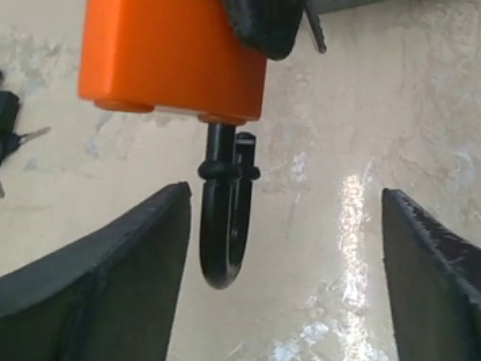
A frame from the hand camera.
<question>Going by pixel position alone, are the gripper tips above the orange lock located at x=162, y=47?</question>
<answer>No.</answer>
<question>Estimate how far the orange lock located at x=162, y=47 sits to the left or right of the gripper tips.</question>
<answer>Estimate: 2.2 cm left.</answer>
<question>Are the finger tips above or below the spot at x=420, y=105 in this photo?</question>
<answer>In the photo, the finger tips are below the spot at x=420, y=105.</answer>
